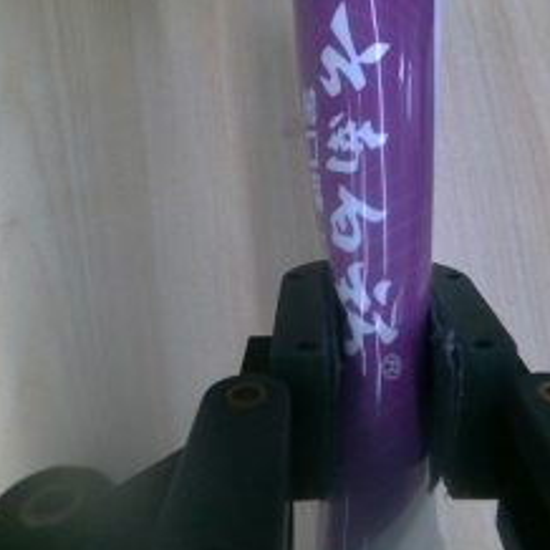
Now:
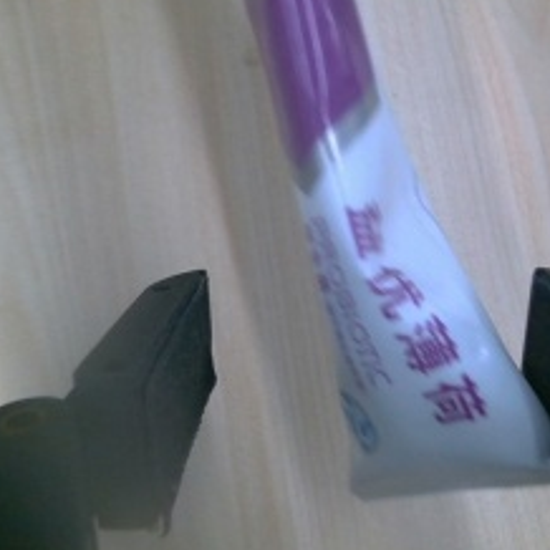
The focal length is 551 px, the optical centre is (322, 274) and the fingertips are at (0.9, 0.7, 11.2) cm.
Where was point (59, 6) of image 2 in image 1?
[95, 70]
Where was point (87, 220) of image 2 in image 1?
[117, 293]
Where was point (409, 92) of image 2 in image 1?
[450, 168]
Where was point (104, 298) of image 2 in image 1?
[133, 374]
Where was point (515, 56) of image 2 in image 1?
out of view
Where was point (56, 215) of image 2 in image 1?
[86, 287]
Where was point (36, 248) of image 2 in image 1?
[64, 320]
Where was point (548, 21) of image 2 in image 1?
out of view
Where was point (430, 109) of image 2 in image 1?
[470, 187]
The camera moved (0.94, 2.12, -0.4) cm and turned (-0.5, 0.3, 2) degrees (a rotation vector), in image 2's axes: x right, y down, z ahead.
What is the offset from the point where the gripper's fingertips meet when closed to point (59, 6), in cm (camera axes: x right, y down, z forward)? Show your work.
Same point in image 1: (95, 70)
Lens distortion: small
Corrected for the turn = (95, 70) rotated by (0.5, -0.3, -2) degrees = (84, 72)
Parallax in y = 72 - 6 = 66 px
Pixels from centre = 72 - 274 = -202 px
Depth = (focal length · move down - pixels from centre · move ahead) / parallax = (551 · 2.12 - (-202) · (-0.4)) / 66 = (1168.12 - 80.8) / 66 = 1087.32 / 66 = 16.5 cm
Right of the camera = (x - centre x) · depth / focal length = (59 - 322) · 16.5 / 551 = -7.9 cm
Down from the camera = (y - centre y) · depth / focal length = (6 - 274) · 16.5 / 551 = -8.0 cm
From the fingertips = (right, down, depth) - fingertips = (-7.9, -8.0, 16.5) - (0.9, 0.7, 11.2) = (-8.8, -8.7, 5.3) cm
Would closing now pinch that exact spot? no
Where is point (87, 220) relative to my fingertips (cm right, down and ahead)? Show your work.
Same point in image 1: (117, 293)
Lens distortion: small
Corrected for the turn = (117, 293) rotated by (0.5, -0.3, -2) degrees = (114, 295)
Parallax in y = 295 - 220 = 75 px
Pixels from centre = 295 - 274 = 21 px
Depth = (focal length · move down - pixels from centre · move ahead) / parallax = (551 · 2.12 - 21 · (-0.4)) / 75 = (1168.12 - (-8.4)) / 75 = 1176.52 / 75 = 15.7 cm
Right of the camera = (x - centre x) · depth / focal length = (87 - 322) · 15.7 / 551 = -6.7 cm
Down from the camera = (y - centre y) · depth / focal length = (220 - 274) · 15.7 / 551 = -1.5 cm
From the fingertips = (right, down, depth) - fingertips = (-6.7, -1.5, 15.7) - (0.9, 0.7, 11.2) = (-7.6, -2.2, 4.5) cm
Would closing now pinch that exact spot? no
